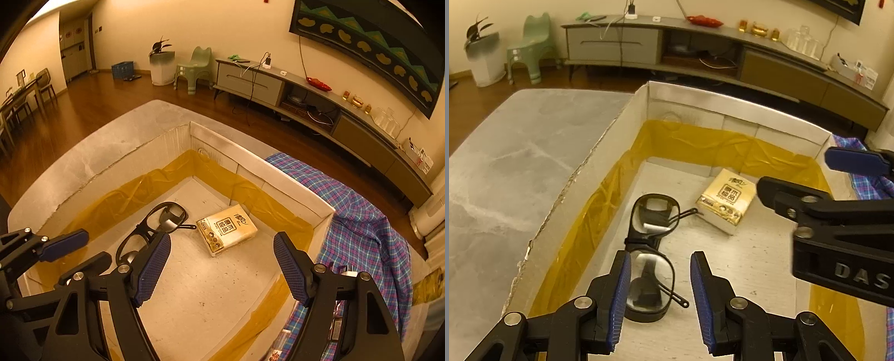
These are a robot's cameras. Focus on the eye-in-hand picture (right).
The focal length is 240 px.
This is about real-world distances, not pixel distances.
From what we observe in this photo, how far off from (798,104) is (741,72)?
1.766 feet

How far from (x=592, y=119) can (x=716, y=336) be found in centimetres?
40.0

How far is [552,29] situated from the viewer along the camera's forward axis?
1.432m

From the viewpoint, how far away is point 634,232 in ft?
0.751

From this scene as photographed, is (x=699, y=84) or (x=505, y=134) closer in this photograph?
(x=505, y=134)

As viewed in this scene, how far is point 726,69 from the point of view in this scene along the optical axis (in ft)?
4.407

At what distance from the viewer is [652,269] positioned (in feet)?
0.733

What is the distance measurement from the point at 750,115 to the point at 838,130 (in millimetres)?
1693

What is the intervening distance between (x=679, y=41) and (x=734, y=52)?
37.0cm

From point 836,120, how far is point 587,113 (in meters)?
1.824

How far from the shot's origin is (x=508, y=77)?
1.476 meters

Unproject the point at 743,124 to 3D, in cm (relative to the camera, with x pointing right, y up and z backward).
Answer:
(8.2, 6.4, -25.6)

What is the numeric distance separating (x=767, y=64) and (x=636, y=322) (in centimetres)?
142.5

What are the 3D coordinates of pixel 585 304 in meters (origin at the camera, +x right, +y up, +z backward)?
(-0.030, -0.043, -0.071)

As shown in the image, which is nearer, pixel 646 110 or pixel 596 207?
pixel 596 207

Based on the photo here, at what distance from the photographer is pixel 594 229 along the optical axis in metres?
0.191

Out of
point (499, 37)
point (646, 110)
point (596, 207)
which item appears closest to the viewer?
point (596, 207)

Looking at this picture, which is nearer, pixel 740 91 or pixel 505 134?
pixel 505 134

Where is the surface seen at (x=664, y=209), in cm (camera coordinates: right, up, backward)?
(-0.7, -3.3, -27.2)

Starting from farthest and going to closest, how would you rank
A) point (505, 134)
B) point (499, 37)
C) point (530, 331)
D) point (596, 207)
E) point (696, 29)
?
point (499, 37)
point (696, 29)
point (505, 134)
point (596, 207)
point (530, 331)

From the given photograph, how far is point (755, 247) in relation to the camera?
0.838 feet

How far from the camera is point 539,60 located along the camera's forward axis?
154.0 centimetres

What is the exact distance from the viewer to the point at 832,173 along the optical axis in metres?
0.218
